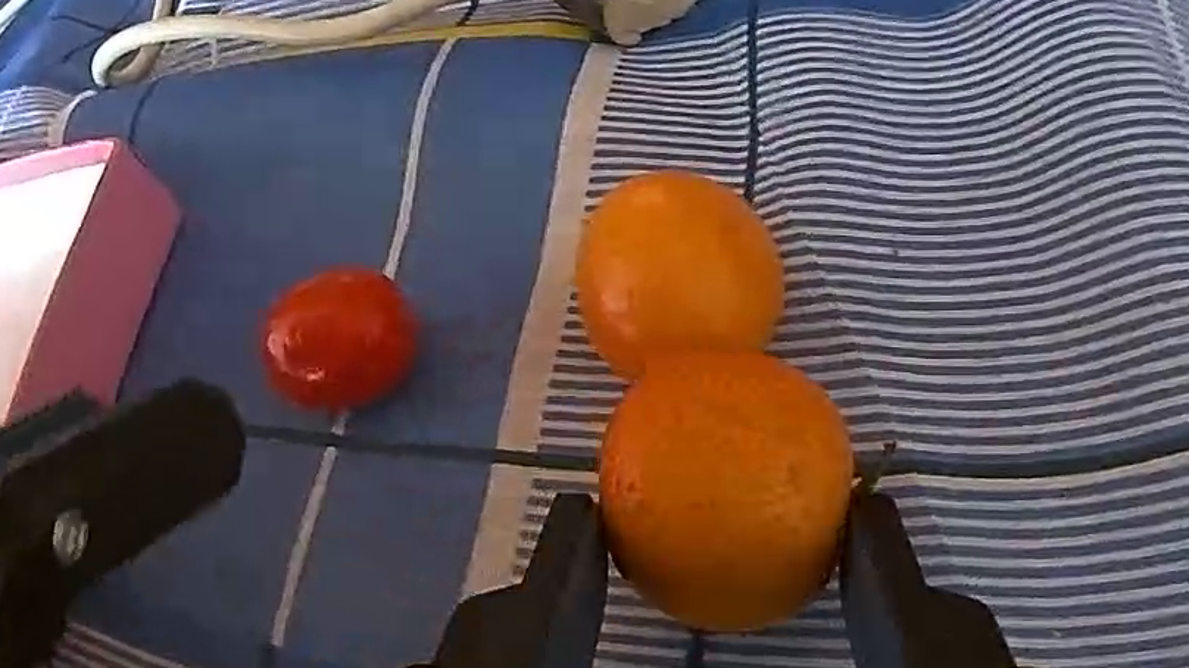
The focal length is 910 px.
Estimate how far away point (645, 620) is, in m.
0.132
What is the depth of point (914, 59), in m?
0.185
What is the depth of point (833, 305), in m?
0.157
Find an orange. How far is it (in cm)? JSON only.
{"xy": [727, 461], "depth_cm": 10.8}
